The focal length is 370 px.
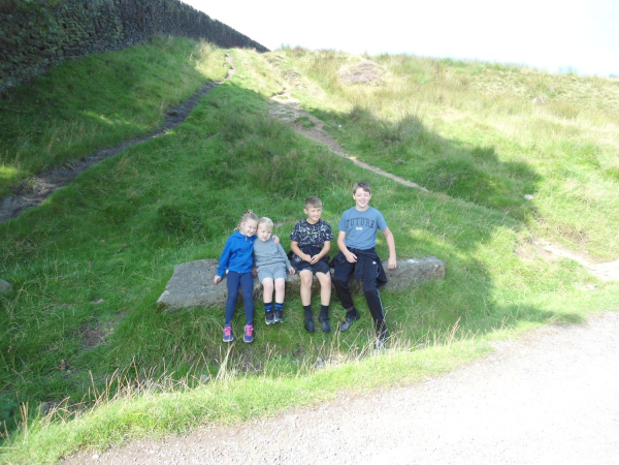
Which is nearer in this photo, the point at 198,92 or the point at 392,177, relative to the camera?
the point at 392,177

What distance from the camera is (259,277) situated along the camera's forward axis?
447 centimetres

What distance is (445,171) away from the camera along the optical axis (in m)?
9.44

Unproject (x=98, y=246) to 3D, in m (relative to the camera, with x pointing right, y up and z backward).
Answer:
(-3.38, -0.22, -5.95)

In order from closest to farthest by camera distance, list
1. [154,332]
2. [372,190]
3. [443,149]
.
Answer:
[154,332] → [372,190] → [443,149]

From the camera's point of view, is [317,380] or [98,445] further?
[317,380]

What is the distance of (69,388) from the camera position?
150 inches

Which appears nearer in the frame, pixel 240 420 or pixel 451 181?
pixel 240 420

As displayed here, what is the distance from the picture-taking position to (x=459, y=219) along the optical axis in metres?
7.07

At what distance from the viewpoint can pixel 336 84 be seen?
17172 mm

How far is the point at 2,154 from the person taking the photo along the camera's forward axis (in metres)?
6.53

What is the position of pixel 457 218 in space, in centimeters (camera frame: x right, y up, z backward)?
(283, 27, -709)

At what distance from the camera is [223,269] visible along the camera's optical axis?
179 inches

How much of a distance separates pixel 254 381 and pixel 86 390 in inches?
73.7

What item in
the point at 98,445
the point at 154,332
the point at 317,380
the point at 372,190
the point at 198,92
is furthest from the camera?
the point at 198,92

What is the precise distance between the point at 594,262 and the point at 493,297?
319cm

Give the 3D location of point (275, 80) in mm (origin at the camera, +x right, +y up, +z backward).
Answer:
(-1664, 7550, -18422)

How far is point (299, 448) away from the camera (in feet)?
8.33

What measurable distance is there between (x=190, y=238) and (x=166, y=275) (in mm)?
1681

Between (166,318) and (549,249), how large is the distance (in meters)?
7.12

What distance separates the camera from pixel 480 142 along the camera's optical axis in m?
11.1

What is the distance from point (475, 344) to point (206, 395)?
264cm

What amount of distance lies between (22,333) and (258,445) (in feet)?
11.0
